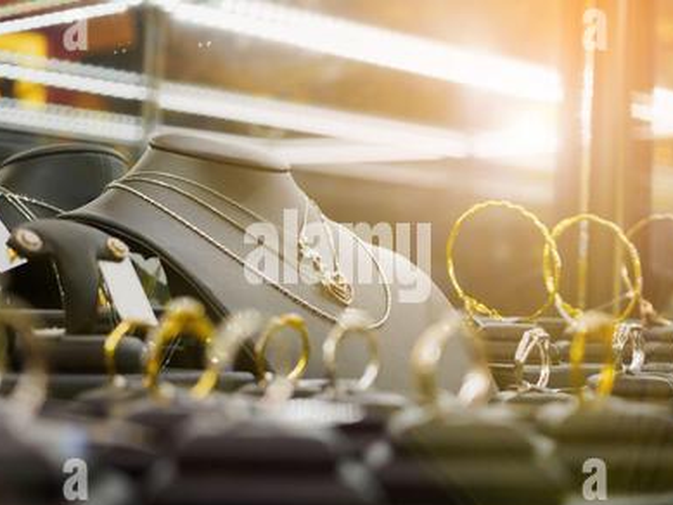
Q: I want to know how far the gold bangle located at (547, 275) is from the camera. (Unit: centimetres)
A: 101.1 cm
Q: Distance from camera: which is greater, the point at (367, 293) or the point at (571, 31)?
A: the point at (571, 31)
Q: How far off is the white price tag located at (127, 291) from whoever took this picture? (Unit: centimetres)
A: 82.3 cm
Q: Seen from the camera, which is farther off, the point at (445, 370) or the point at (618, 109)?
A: the point at (618, 109)
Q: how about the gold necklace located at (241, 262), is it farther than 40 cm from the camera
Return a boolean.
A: true
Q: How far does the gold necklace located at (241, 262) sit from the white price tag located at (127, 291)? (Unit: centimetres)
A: 7.5 cm
